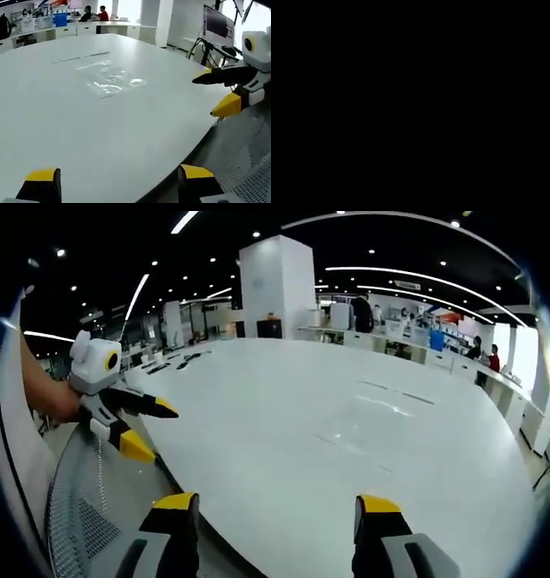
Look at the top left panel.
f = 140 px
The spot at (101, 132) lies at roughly 0.255 m from the camera.
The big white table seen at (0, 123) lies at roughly 0.206 m from the camera.
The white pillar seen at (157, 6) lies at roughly 3.529 m from the camera.
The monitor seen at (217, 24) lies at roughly 0.735 m from the camera.
